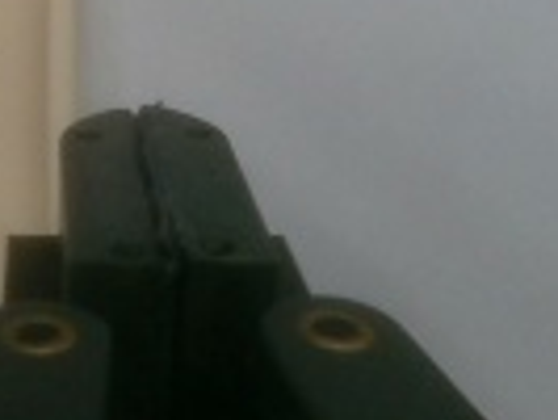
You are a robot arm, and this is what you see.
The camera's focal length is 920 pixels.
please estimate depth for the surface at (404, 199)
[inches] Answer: About 6.3 inches
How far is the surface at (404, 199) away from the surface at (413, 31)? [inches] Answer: About 1.4 inches
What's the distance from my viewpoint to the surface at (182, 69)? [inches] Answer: About 6.4 inches
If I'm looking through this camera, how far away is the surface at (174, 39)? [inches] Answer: About 6.5 inches
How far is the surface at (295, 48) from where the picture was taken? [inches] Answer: About 6.7 inches
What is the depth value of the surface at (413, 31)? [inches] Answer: About 7.0 inches
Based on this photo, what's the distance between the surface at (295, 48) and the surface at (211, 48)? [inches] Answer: About 0.6 inches
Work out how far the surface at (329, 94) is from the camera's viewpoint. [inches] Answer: About 6.6 inches
